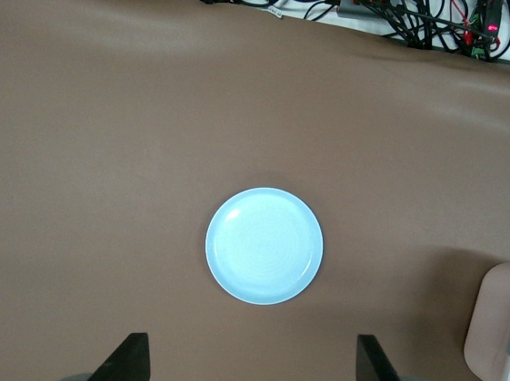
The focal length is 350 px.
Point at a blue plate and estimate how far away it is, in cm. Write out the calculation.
Pixel: (265, 246)
Opposite edges: (205, 246), (323, 246)
Size in the image = 323 − 205 = 118 px
Actual size ≈ 18.8 cm
Distance from the camera = focal length × actual size ÷ size in the image = 350 × 18.8 ÷ 118 = 55.8 cm
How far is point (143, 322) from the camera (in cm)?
56.5
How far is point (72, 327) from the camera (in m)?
0.559
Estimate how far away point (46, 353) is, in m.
0.557
